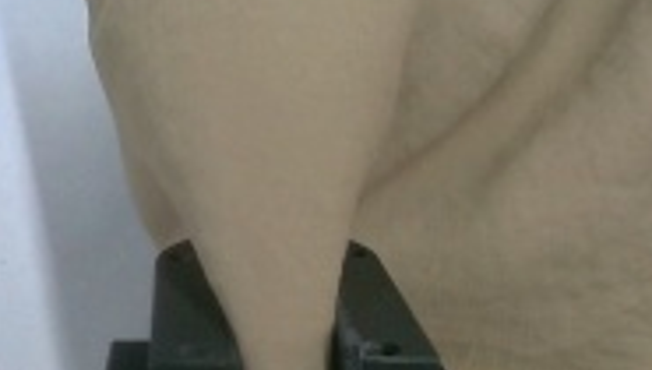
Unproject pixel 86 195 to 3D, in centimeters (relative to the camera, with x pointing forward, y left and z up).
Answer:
(16.8, 5.4, -0.2)

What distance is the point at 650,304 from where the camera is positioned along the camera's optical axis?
136mm

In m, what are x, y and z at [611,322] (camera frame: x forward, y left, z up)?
(0.134, -0.046, -0.023)

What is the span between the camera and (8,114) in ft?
0.578

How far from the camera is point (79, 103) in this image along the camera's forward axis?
18.1 centimetres

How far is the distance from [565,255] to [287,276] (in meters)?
0.068

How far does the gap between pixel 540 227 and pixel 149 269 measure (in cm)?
7.8

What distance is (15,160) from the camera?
0.557 ft

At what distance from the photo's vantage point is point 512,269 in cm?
13.6

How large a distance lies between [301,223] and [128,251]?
0.083m

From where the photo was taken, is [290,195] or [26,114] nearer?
[290,195]

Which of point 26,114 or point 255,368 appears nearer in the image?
point 255,368

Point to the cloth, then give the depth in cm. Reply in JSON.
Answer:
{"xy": [290, 361], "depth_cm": 8.4}

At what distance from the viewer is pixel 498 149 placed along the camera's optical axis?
0.149 m

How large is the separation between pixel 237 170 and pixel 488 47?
0.220 feet

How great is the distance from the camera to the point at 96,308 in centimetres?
15.4

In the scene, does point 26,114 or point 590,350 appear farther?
point 26,114

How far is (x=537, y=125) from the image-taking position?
6.06 inches
